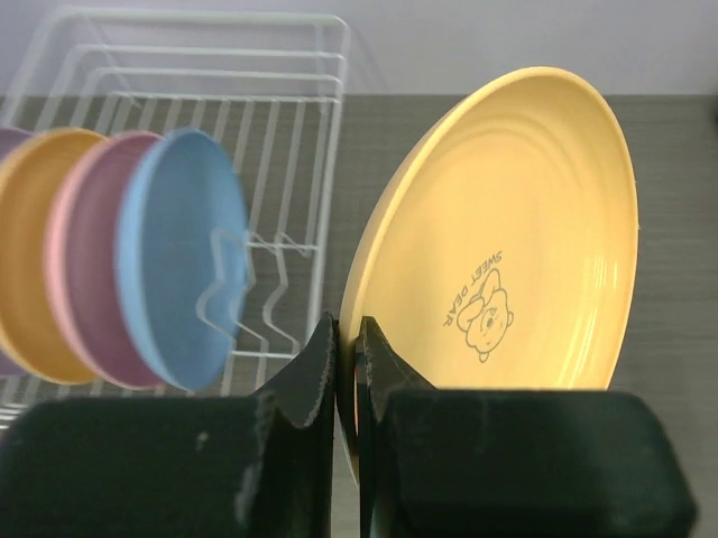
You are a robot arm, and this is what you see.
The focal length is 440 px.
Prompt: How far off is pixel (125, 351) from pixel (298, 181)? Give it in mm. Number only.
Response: 261

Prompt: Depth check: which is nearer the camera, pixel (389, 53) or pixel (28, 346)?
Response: pixel (28, 346)

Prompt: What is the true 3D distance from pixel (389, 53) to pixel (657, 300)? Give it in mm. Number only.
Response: 380

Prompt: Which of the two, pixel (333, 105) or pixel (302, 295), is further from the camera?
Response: pixel (333, 105)

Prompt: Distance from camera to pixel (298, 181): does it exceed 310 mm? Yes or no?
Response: yes

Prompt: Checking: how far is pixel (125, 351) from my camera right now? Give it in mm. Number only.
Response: 307

